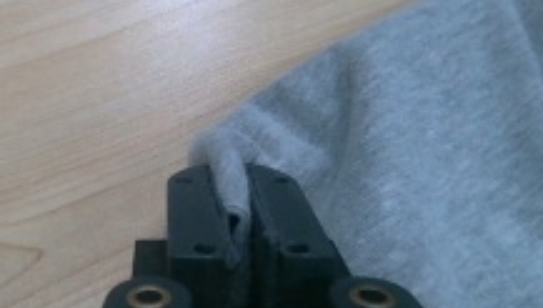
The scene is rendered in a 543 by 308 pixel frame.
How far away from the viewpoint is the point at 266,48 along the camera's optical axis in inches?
7.10

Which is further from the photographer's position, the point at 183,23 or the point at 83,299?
the point at 183,23

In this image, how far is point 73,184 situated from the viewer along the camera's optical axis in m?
0.134

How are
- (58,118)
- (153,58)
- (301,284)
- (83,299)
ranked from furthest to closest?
(153,58) > (58,118) > (83,299) > (301,284)

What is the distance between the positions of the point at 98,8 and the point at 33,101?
46mm

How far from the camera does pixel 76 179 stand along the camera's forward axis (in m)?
0.135

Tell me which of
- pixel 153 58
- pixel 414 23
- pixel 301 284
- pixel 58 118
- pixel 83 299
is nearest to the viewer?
pixel 301 284

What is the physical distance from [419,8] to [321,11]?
0.033m

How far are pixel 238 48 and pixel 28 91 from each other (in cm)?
6.8

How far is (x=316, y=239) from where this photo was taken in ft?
0.278

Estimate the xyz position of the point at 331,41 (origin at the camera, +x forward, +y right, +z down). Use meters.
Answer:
(0.188, 0.019, -0.037)

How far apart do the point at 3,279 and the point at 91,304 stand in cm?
2.1

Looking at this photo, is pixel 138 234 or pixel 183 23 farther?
pixel 183 23

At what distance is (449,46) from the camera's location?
191 mm

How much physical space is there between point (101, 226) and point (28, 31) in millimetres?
77

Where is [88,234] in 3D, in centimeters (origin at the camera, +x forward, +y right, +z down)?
(12.7, -4.5, 2.0)

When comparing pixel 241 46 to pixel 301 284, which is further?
pixel 241 46

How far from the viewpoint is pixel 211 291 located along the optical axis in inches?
3.03

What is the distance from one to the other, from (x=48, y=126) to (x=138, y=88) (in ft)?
0.096

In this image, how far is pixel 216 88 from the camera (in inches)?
6.50

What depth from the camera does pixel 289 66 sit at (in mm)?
177

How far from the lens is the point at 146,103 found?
0.156m

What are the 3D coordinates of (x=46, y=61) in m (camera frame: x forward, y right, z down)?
(0.159, -0.069, -0.029)
